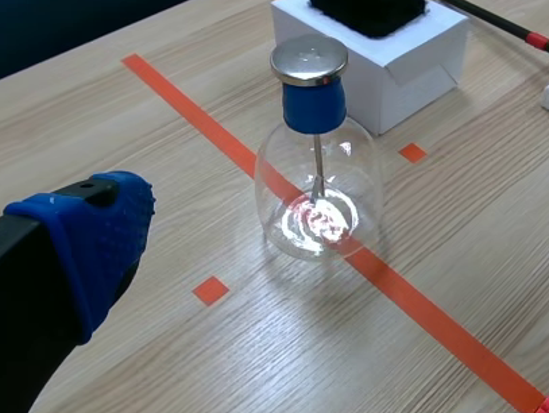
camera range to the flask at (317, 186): 35.1 cm
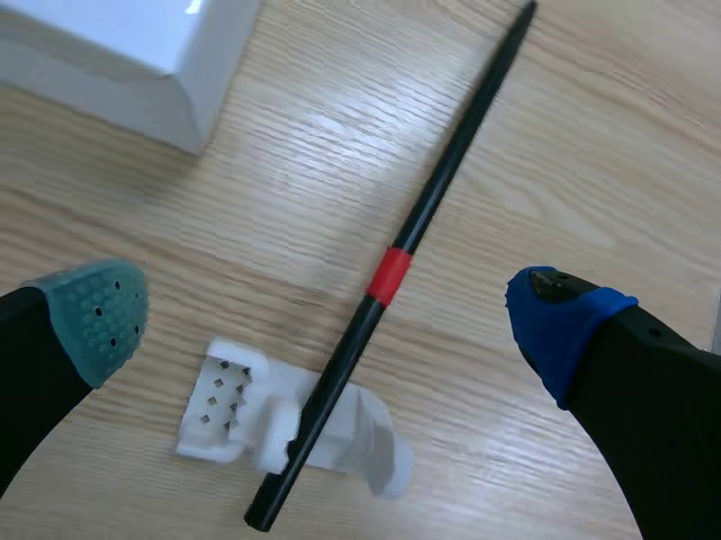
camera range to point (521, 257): 24.8 cm
